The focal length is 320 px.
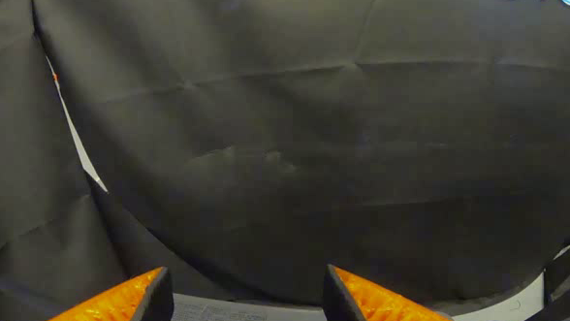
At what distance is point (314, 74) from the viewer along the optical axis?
0.607 m

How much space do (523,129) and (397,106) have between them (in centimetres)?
34.1

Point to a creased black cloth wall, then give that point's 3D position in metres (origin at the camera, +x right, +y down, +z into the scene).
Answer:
(304, 112), at (0.042, -0.112, 0.650)

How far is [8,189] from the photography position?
439 mm

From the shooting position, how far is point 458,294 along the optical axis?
93.6 centimetres

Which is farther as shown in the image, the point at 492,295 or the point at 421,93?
the point at 492,295

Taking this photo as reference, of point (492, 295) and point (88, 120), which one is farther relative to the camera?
point (492, 295)

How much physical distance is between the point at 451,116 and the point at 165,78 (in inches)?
24.07

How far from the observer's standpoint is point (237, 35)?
56.3 cm

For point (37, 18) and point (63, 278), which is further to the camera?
point (63, 278)

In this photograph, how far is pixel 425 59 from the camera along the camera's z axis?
1.878 ft

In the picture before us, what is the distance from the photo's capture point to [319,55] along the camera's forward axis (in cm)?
58.9

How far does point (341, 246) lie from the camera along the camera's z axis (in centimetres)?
83.9

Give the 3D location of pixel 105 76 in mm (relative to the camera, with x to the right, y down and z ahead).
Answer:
(-359, -196, 545)

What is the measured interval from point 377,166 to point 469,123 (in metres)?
0.245

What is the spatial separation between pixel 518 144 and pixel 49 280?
1154 mm

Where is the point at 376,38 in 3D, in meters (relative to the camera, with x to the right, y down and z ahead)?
(0.185, -0.272, 0.563)

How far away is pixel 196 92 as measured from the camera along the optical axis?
0.612 metres
